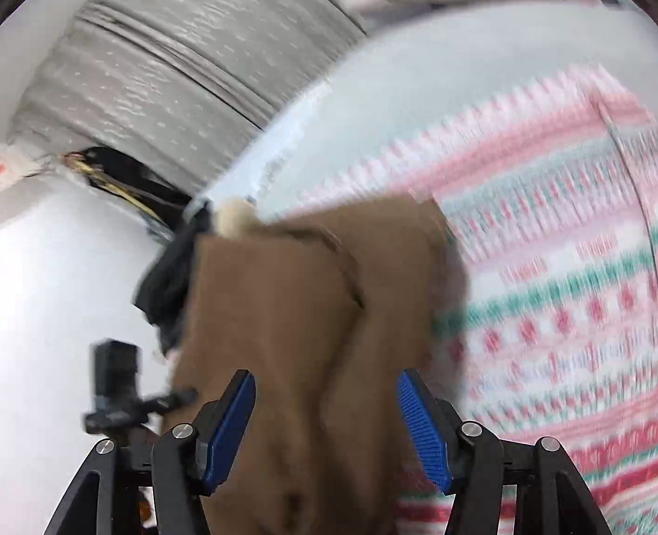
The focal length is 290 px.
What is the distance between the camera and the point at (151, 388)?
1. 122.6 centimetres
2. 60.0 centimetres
1. 122.6 centimetres

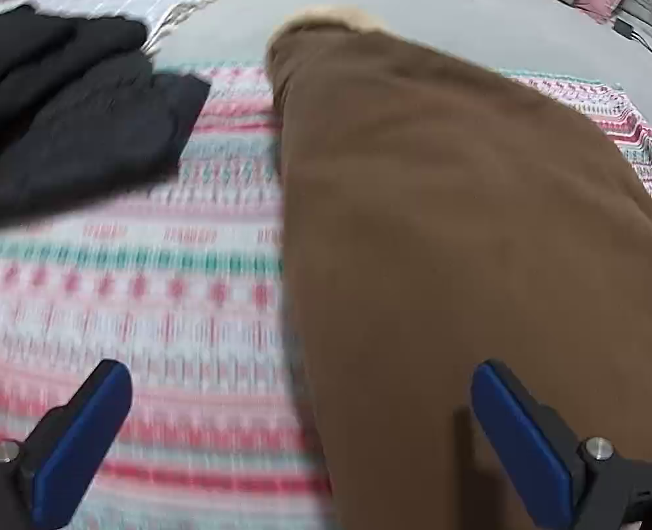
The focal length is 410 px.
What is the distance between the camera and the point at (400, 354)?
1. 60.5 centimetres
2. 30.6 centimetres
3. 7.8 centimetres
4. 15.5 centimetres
4. 15.5 centimetres

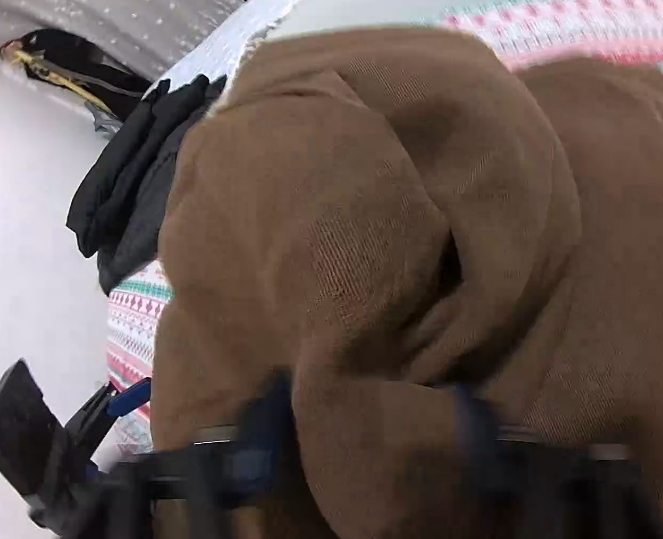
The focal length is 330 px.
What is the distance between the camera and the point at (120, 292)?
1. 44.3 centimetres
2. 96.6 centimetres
1. 44.3 centimetres

